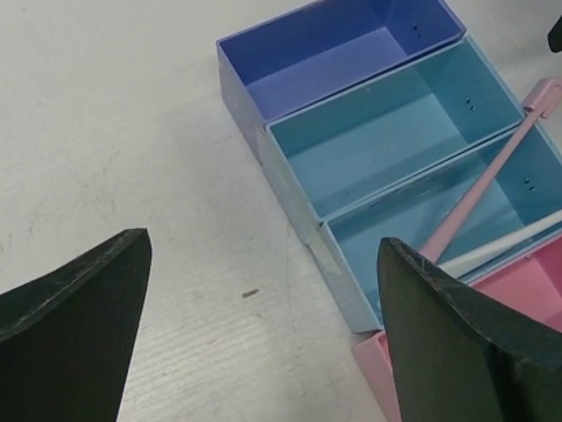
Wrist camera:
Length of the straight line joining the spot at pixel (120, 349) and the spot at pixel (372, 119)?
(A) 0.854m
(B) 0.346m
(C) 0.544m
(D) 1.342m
(B) 0.346m
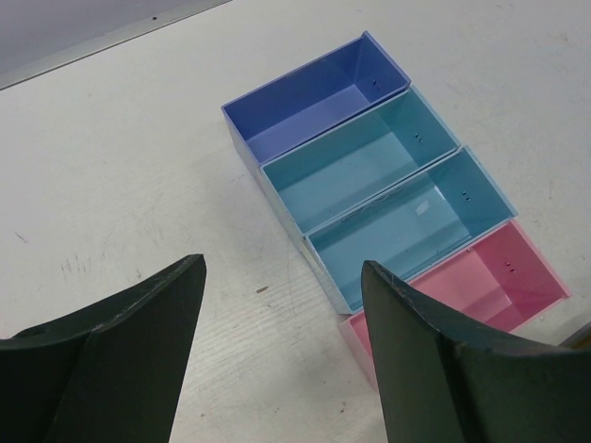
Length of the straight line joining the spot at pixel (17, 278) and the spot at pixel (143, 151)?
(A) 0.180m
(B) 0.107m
(A) 0.180m
